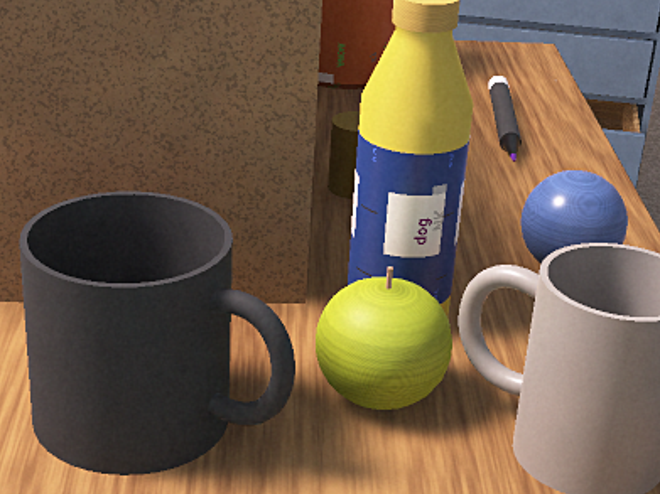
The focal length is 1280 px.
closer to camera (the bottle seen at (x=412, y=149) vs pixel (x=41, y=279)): Pixel (x=41, y=279).
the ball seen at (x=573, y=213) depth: 67.7 centimeters.
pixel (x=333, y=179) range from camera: 78.5 centimeters.
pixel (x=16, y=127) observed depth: 60.7 centimeters.
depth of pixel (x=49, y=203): 62.6 centimeters.
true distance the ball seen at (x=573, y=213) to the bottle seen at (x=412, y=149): 12.4 centimeters.
